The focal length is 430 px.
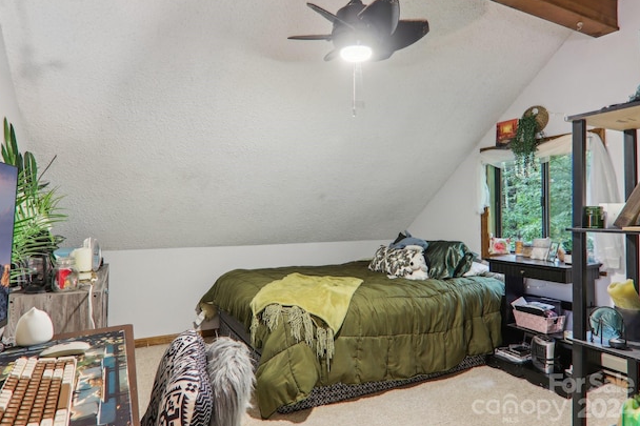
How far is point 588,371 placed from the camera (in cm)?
181

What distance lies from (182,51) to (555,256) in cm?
318

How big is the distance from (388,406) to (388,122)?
231cm

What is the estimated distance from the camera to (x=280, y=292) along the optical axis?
10.1 feet

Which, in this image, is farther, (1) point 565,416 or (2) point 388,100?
(2) point 388,100

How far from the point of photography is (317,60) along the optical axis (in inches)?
121

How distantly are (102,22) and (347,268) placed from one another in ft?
9.82

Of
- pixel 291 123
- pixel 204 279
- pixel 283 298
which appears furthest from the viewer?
pixel 204 279

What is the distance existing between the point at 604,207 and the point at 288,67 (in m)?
2.16

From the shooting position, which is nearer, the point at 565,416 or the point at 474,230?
the point at 565,416

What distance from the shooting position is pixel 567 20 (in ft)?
10.0

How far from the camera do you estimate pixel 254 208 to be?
4247mm

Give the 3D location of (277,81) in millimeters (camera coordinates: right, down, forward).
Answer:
(-314, -968, 3144)

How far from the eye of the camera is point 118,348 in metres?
1.40

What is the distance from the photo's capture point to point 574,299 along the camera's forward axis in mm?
1844

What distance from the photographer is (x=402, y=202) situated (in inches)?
195

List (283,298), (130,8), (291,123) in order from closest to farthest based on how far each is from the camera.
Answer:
(130,8) → (283,298) → (291,123)

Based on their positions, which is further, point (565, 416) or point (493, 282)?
point (493, 282)

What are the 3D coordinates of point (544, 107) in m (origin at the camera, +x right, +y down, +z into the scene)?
(1.99, -0.93, 3.78)

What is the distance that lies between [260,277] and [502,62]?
2791mm

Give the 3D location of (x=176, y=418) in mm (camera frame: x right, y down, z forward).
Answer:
(-317, 452, 946)

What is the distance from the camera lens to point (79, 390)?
107 cm

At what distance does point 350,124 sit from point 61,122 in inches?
85.7
